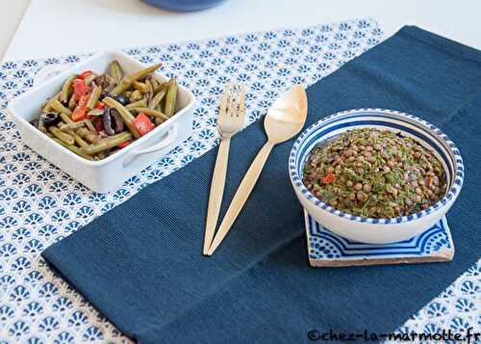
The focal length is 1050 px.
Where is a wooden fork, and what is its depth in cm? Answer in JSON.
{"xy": [220, 169], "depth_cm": 90.1}
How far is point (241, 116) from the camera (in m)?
0.96
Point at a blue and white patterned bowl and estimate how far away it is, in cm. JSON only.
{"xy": [375, 224], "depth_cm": 77.7}
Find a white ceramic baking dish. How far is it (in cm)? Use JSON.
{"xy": [116, 161], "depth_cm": 86.6}
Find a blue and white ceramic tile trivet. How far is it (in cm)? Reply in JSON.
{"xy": [377, 254], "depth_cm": 81.5}
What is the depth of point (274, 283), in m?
0.81
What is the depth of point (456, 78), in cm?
101.2
